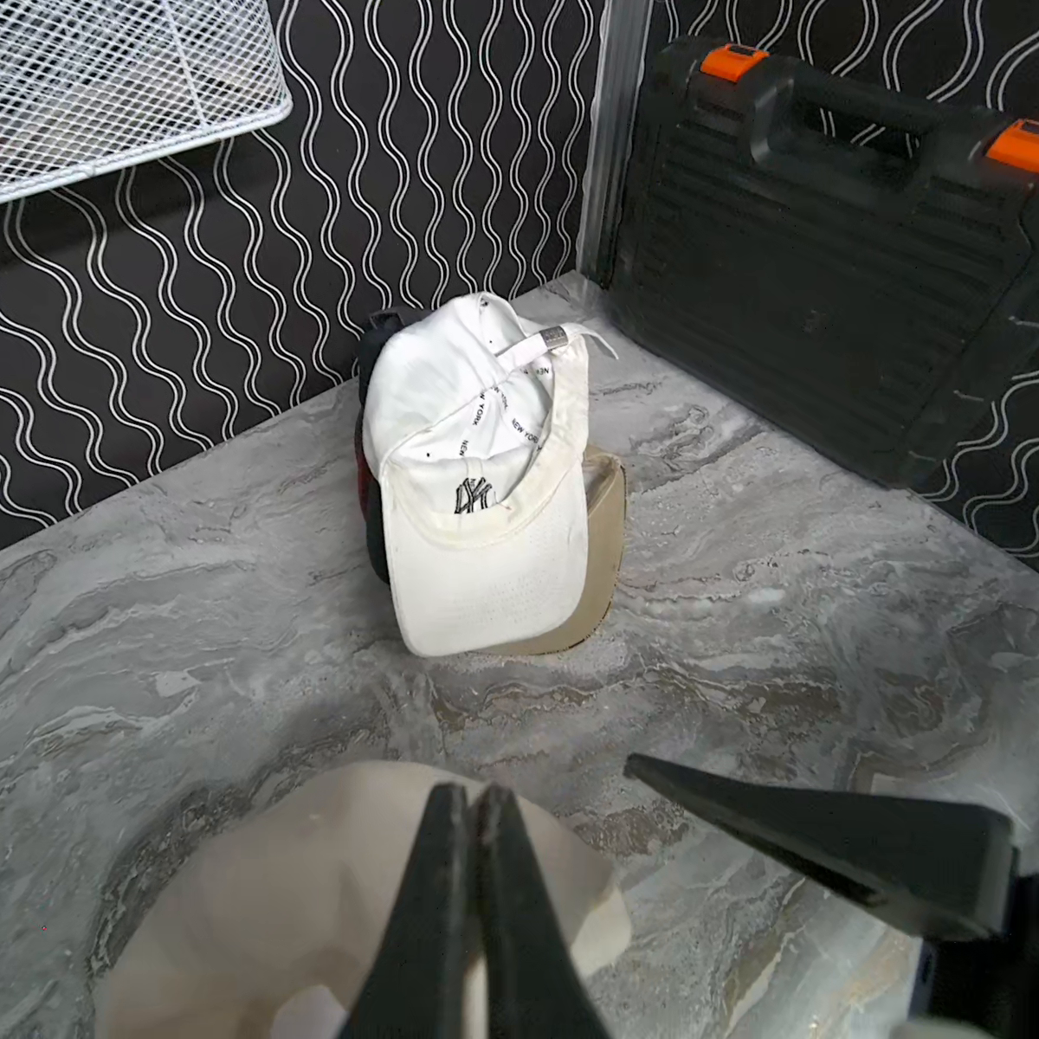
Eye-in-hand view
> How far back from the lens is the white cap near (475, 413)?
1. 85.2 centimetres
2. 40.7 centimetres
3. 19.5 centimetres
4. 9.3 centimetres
2
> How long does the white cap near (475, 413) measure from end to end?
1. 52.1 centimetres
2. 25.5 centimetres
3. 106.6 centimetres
2
